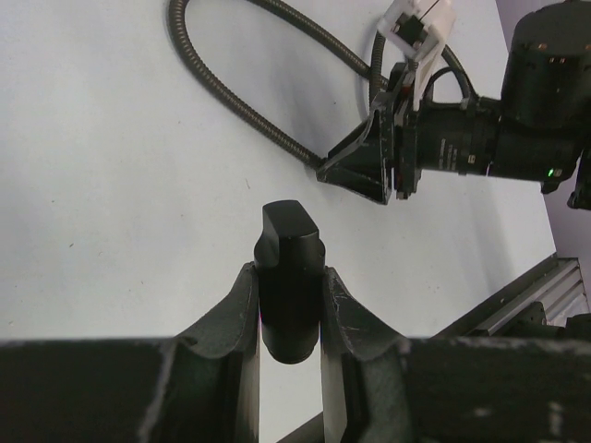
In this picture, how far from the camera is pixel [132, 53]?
29.3 centimetres
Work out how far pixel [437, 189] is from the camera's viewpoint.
50.8 centimetres
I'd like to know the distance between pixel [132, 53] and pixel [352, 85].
24.8 centimetres
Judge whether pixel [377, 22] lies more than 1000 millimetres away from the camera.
No
